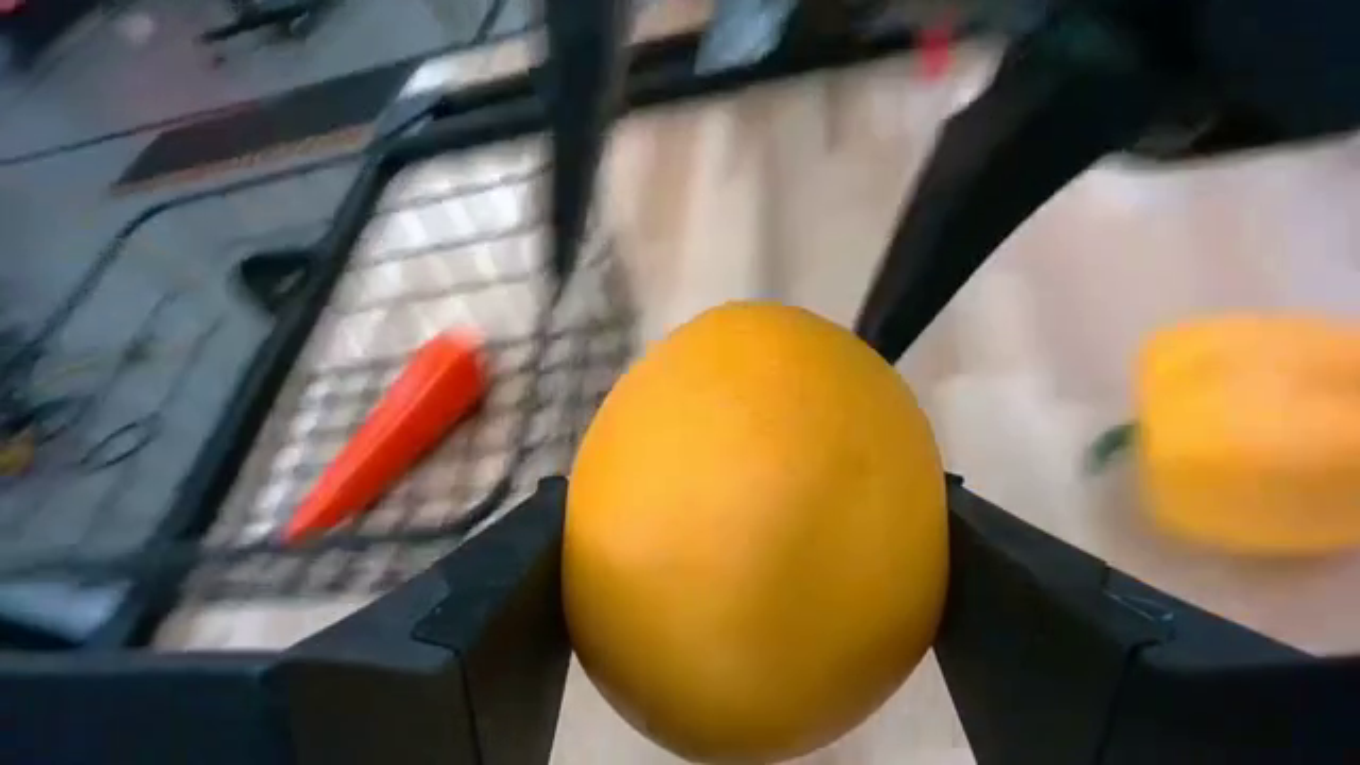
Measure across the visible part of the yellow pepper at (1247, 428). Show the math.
True span ≈ 7.9 cm
Edge pixels: (1247, 315), (1247, 551)
Span in pixels = 551 - 315 = 236 px
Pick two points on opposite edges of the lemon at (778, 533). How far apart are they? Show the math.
True span ≈ 4.8 cm
Edge pixels: (566, 533), (946, 533)
Span in pixels = 946 - 566 = 380 px
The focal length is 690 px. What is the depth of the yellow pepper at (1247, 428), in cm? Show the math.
Depth = focal length * true span / span in pixels = 690 * 7.9 / 236 = 23.1 cm
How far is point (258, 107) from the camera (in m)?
3.116
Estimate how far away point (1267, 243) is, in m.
0.313
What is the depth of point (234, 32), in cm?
370.8
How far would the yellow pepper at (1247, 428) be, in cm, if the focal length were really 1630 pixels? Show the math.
Depth = focal length * true span / span in pixels = 1630 * 7.9 / 236 = 54.6 cm
